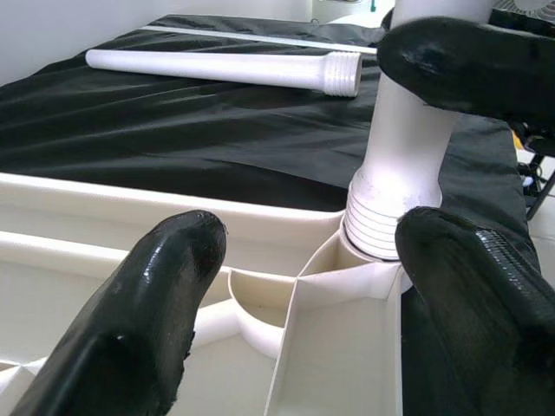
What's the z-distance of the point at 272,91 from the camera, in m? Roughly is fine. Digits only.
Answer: 0.48
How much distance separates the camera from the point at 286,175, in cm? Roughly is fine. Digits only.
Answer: 35
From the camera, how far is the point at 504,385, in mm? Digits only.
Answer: 61
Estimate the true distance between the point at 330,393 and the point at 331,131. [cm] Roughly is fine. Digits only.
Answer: 29
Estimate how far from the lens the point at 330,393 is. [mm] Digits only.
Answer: 187
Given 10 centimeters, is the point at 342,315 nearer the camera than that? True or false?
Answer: false
